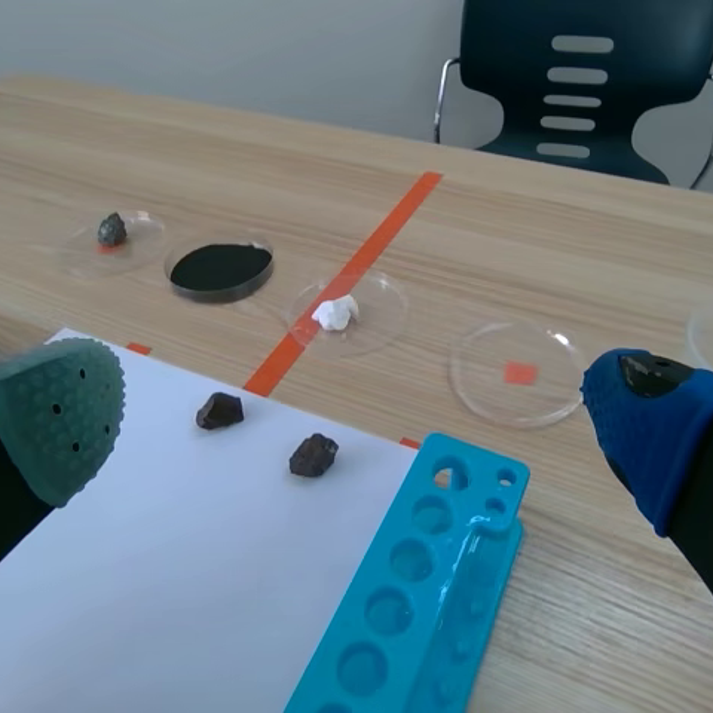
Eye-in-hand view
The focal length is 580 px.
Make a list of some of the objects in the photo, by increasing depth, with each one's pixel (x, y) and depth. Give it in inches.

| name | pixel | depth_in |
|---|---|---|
| blue plastic tube rack | [410, 632] | 8.4 |
| dark brown rock | [317, 453] | 13.2 |
| dark brown rock | [220, 410] | 14.3 |
| clear petri dish | [510, 373] | 15.8 |
| white crumpled piece | [333, 315] | 16.8 |
| clear petri dish | [383, 306] | 17.9 |
| black powder dish | [220, 272] | 19.0 |
| dark brown rock | [112, 232] | 19.8 |
| clear petri dish | [82, 256] | 19.9 |

